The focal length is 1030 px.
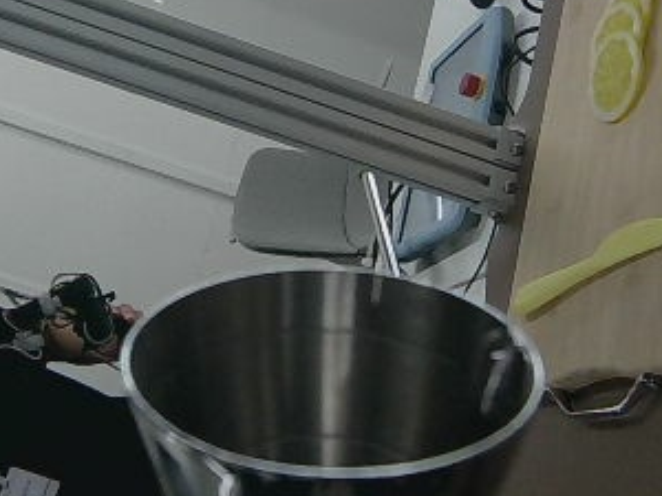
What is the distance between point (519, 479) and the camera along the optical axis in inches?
26.81

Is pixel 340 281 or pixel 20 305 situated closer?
pixel 340 281

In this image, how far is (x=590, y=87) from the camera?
684 mm

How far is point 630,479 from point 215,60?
1.328 feet

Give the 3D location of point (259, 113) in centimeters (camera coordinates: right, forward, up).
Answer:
(-5.4, 76.4, 10.1)

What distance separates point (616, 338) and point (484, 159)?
252 mm

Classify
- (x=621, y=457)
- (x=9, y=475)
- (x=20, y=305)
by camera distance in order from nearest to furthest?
(x=621, y=457)
(x=20, y=305)
(x=9, y=475)

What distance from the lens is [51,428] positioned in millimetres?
1649

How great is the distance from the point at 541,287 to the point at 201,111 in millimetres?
275

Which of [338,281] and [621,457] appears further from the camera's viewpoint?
[621,457]

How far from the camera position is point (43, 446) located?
1.634 m

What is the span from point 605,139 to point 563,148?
0.056 metres

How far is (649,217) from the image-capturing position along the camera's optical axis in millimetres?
580

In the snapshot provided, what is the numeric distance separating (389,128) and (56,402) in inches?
42.15

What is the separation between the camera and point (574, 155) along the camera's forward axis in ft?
2.279

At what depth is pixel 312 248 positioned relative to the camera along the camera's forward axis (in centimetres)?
212.0

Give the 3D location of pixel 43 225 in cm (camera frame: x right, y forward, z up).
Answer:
(-74.0, 259.8, 5.4)

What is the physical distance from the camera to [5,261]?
2.559 m

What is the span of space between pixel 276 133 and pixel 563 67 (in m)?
0.215

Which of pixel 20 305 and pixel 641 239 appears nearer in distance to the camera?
pixel 641 239

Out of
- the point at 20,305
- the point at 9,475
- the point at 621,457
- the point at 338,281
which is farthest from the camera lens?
the point at 9,475

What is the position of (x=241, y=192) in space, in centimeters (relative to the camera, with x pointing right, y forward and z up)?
(-19.6, 224.8, 12.1)

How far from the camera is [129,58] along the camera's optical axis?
0.742 metres
